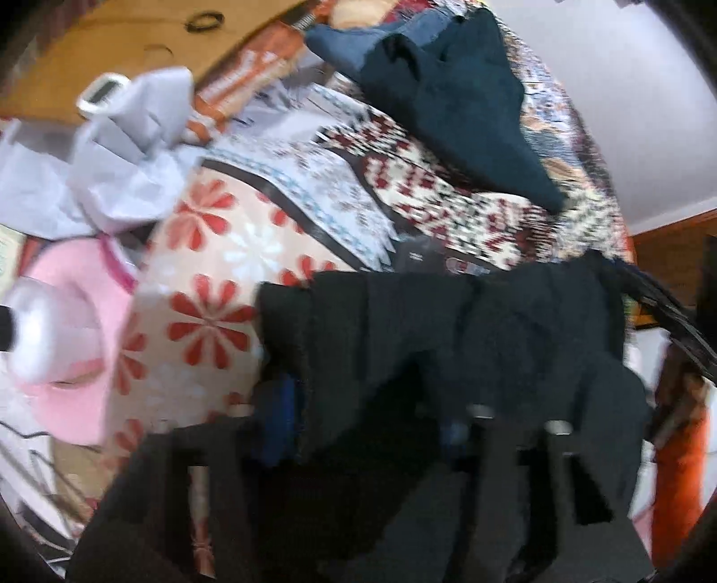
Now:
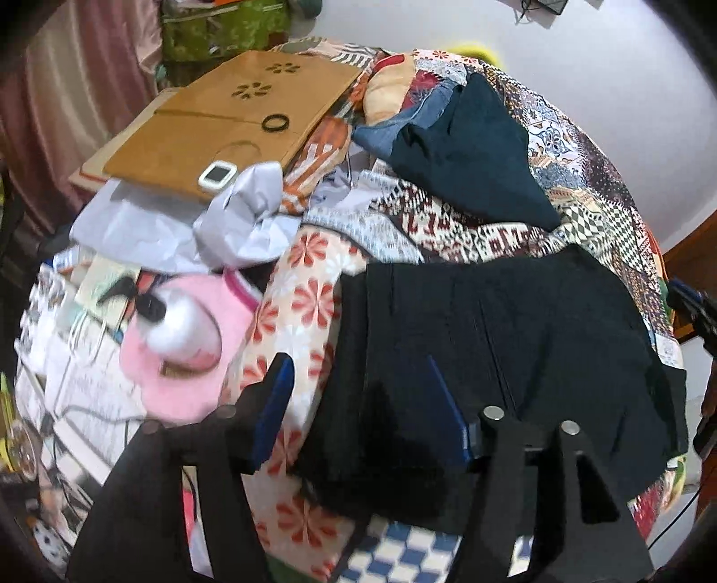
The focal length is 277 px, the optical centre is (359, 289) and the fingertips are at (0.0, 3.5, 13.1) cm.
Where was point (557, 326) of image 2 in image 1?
[578, 363]
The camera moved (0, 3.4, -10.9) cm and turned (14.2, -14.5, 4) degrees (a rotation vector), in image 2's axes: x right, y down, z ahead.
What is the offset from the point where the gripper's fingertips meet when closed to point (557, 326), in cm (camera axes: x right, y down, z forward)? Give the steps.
In image 1: (578, 363)
Lens distortion: too large to triangulate
Estimated depth ≈ 18.1 cm
Right of the camera ≈ 16.1 cm
Down from the camera ≈ 3.0 cm
Offset = (right, down, depth) - fingertips = (16.1, 3.0, 18.1) - (0.0, 3.5, 13.1) = (16.1, -0.5, 5.0) cm
Would closing now pinch that exact spot? no
